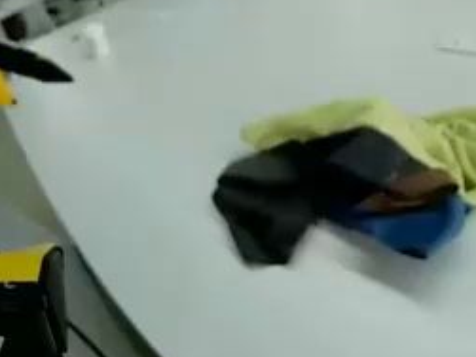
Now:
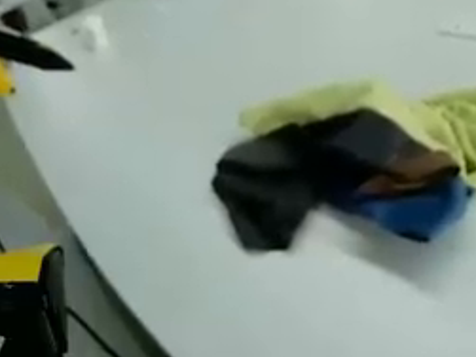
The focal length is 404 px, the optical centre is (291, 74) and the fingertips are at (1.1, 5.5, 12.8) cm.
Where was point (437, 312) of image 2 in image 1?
[434, 325]
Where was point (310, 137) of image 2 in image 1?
[311, 154]
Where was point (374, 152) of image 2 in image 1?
[374, 170]
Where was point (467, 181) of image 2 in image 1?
[465, 198]
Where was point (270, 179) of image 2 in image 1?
[270, 194]
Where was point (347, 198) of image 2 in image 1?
[347, 214]
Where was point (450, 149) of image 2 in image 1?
[448, 167]
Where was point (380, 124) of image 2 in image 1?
[380, 142]
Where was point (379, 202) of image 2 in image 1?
[378, 219]
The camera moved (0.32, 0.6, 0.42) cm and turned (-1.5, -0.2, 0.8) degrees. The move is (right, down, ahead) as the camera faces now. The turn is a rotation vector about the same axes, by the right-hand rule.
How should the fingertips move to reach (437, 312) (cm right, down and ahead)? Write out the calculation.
Match in image 1: (434, 325)
Lens distortion: too large to triangulate
Estimated depth ≈ 23.6 cm
Right of the camera ≈ 10.3 cm
Down from the camera ≈ 16.8 cm
Offset = (right, down, depth) − fingertips = (10.3, 16.8, 23.6) − (1.1, 5.5, 12.8) = (9.2, 11.3, 10.8) cm
Between the fingers? no
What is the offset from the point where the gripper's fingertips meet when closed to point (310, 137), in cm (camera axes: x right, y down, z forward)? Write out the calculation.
Match in image 1: (311, 154)
Lens distortion: small
Corrected for the turn = (311, 154) rotated by (1.5, 0.2, -0.8) degrees = (313, 143)
Parallax in y = 143 − 137 = 6 px, too small to triangulate
Estimated depth ≈ 37.1 cm
Right of the camera = (x − centre x) × depth / focal length = (310 − 291) × 37.1 / 404 = 1.7 cm
Down from the camera = (y − centre y) × depth / focal length = (137 − 74) × 37.1 / 404 = 5.8 cm
Offset = (right, down, depth) − fingertips = (1.7, 5.8, 37.1) − (1.1, 5.5, 12.8) = (0.6, 0.3, 24.3) cm
Between the fingers? no
